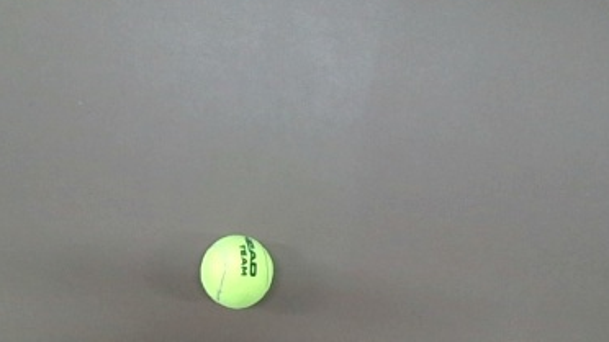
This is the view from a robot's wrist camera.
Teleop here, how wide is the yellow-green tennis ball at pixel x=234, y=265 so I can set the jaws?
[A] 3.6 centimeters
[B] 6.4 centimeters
[B] 6.4 centimeters

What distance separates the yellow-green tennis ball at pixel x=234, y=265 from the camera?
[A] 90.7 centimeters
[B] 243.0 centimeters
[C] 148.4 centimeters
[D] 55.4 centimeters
[D] 55.4 centimeters

